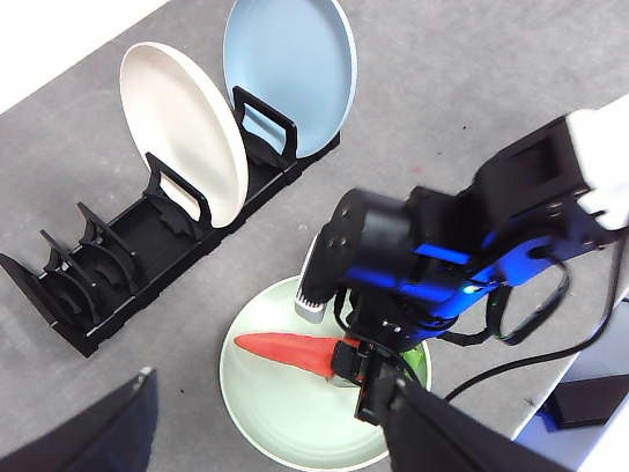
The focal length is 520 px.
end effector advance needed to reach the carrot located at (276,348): 341 mm.
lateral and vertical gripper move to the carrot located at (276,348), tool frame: Right by 9 mm, down by 172 mm.
